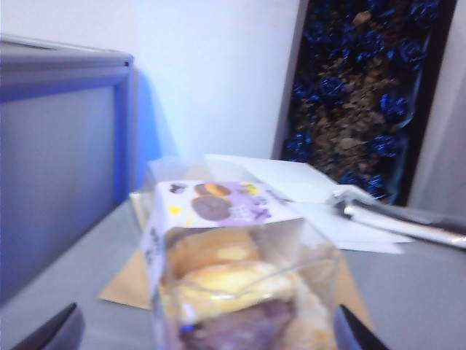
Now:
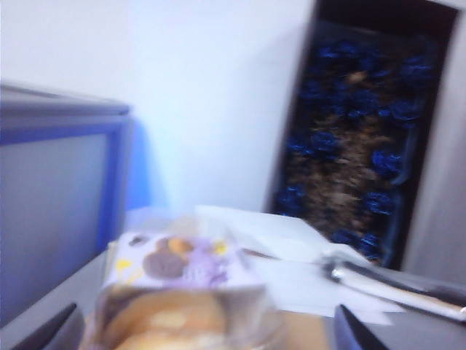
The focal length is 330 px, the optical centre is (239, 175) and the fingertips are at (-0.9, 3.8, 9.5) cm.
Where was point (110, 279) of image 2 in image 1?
[168, 223]
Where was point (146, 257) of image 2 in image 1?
[193, 201]
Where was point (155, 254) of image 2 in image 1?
[200, 199]
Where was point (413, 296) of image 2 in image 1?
[420, 228]
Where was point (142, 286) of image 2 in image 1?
[199, 227]
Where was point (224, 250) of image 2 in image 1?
[256, 191]
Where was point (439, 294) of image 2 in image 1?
[444, 225]
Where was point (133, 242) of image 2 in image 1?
[173, 189]
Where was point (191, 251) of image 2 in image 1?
[229, 194]
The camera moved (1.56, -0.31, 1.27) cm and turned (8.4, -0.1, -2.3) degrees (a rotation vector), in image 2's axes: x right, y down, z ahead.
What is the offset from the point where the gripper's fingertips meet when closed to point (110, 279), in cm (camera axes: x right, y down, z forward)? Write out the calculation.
Same point in image 1: (168, 223)
Lens distortion: small
Corrected for the turn = (168, 223) rotated by (-8.4, 0.1, 2.3) degrees = (163, 271)
Disparity in x = 163 − 110 = 53 px
Pixels from centre = 163 − 239 = -76 px
Depth = (focal length × move right − pixels from centre × move ahead) ÷ disparity = (330 × 1.56 − (-76) × 1.27) ÷ 53 = (514.8 − (-96.52)) ÷ 53 = 611.32 ÷ 53 = 11.5 cm
Right of the camera = (x − centre x) × depth ÷ focal length = (110 − 239) × 11.5 ÷ 330 = -4.5 cm
Down from the camera = (y − centre y) × depth ÷ focal length = (279 − 175) × 11.5 ÷ 330 = 3.6 cm
Offset = (right, down, depth) − fingertips = (-4.5, 3.6, 11.5) − (-0.9, 3.8, 9.5) = (-3.6, -0.2, 2.0) cm
If I closed now, would that point be between the fingertips? no
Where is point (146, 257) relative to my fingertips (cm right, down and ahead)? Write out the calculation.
Same point in image 1: (193, 201)
Lens distortion: small
Corrected for the turn = (193, 201) rotated by (-8.4, 0.1, 2.3) degrees = (191, 249)
Disparity in x = 191 − 146 = 45 px
Pixels from centre = 191 − 239 = -48 px
Depth = (focal length × move right − pixels from centre × move ahead) ÷ disparity = (330 × 1.56 − (-48) × 1.27) ÷ 45 = (514.8 − (-60.96)) ÷ 45 = 575.76 ÷ 45 = 12.8 cm
Right of the camera = (x − centre x) × depth ÷ focal length = (146 − 239) × 12.8 ÷ 330 = -3.6 cm
Down from the camera = (y − centre y) × depth ÷ focal length = (257 − 175) × 12.8 ÷ 330 = 3.2 cm
Offset = (right, down, depth) − fingertips = (-3.6, 3.2, 12.8) − (-0.9, 3.8, 9.5) = (-2.7, -0.6, 3.3) cm
If I closed now, would that point be between the fingertips? no
